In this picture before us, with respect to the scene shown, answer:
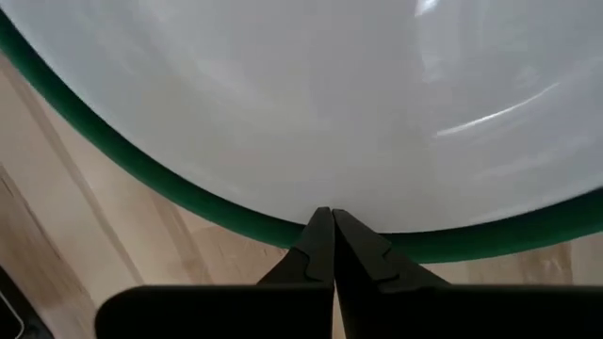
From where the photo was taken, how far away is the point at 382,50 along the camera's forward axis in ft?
0.337

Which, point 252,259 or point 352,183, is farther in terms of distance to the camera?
point 252,259

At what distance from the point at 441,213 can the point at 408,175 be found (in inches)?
0.92

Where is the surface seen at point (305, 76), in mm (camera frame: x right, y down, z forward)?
(0, -34, 110)

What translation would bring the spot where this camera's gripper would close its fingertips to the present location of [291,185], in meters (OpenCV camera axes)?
(-0.016, -0.012, 0.013)

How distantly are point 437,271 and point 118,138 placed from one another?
151 mm

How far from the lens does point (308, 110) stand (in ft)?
0.374

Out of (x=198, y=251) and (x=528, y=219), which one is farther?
(x=198, y=251)

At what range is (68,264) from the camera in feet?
0.534

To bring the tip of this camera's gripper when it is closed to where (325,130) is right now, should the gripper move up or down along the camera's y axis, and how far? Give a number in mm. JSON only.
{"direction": "up", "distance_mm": 34}

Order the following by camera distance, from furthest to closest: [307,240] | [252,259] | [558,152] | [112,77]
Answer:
[252,259] > [112,77] > [558,152] > [307,240]

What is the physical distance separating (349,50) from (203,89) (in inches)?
2.25

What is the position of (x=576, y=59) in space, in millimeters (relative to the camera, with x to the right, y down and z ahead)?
(85, -35, 94)

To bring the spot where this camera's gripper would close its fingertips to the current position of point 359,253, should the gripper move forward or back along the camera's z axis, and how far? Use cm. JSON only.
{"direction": "back", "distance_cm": 3.8}

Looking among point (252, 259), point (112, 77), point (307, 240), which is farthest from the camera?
point (252, 259)

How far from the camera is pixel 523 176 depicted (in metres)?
0.109

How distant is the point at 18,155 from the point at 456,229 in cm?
19.9

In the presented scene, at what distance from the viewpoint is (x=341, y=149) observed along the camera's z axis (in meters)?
0.116

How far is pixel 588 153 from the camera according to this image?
0.098 m

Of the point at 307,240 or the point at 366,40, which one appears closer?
the point at 307,240

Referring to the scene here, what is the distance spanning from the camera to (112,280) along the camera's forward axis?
0.163 meters

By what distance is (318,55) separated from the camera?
106mm

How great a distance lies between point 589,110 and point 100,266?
221 millimetres

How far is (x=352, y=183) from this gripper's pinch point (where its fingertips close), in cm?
1.8

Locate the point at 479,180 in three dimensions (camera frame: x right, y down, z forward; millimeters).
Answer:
(66, 4, 116)

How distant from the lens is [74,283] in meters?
0.167

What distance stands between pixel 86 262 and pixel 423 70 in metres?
0.187
